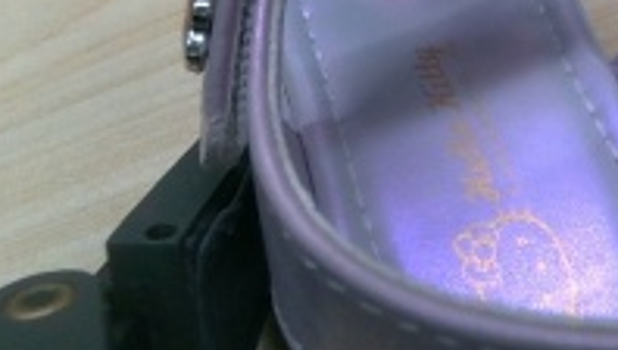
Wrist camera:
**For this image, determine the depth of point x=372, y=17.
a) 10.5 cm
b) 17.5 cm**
a)

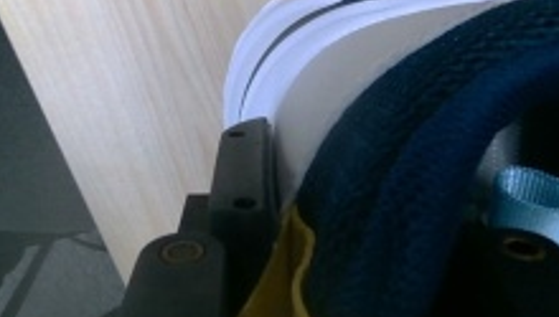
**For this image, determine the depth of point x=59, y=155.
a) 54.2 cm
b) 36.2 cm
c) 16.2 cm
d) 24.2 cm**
b)

